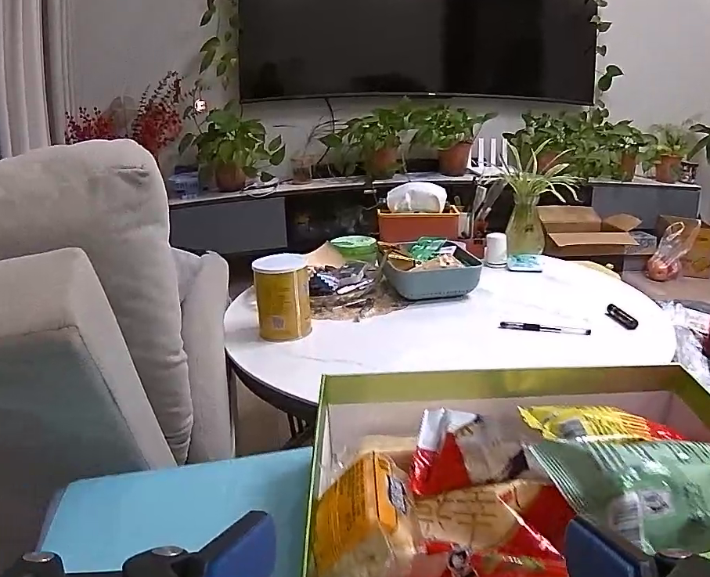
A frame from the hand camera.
Input: Depth estimate for the spot at (567, 488), please. (Unit: inches) Answer in JSON.
Output: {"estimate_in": 9.8}
Input: Can you measure the spot at (567, 488) to the spot at (581, 384), in inches? Answer in JSON.
Output: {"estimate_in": 5.8}
Input: depth from camera for the spot at (381, 53)
(Unit: inches) Answer in JSON.
Output: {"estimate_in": 86.9}
Input: Need depth of the spot at (285, 37) from the camera. (Unit: inches) Answer in JSON.
Output: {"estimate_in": 83.9}
Input: As seen in the photo, which lies farther from the camera: the spot at (3, 461) or the spot at (165, 35)? Answer in JSON.
Output: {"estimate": "spot at (165, 35)"}
Input: For the spot at (581, 384) and the spot at (40, 575), how much farther from the camera is the first, in inches? Answer in JSON.
Output: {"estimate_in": 11.9}
